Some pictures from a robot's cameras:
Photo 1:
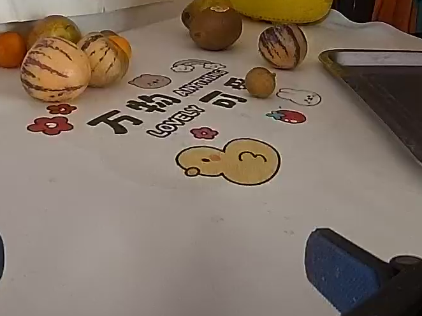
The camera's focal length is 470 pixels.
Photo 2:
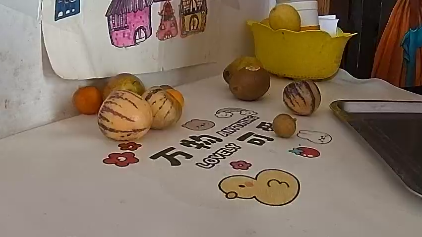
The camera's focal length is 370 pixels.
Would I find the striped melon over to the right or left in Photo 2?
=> Left
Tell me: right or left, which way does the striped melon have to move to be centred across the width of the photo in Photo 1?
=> Right
